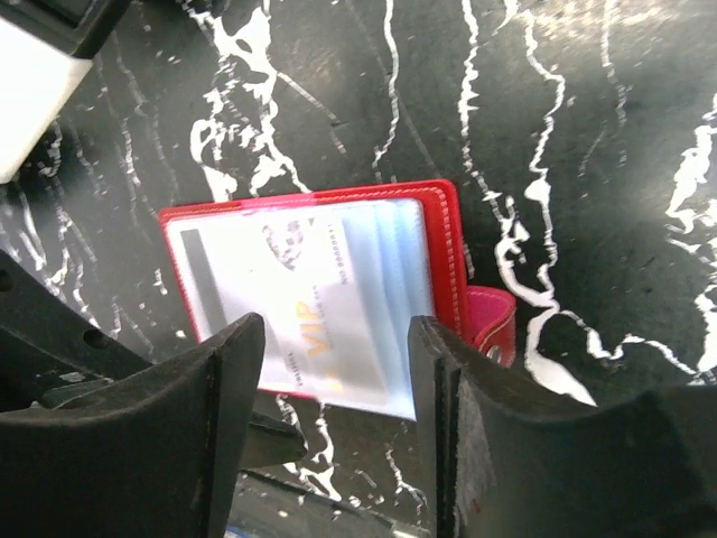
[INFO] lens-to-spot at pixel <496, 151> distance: 14.4 centimeters
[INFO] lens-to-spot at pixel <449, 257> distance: 16.1 centimeters
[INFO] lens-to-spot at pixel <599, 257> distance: 14.0 centimeters
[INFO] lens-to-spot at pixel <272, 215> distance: 18.7 centimeters
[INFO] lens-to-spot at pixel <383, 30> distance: 14.7 centimeters
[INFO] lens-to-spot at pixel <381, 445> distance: 22.0 centimeters
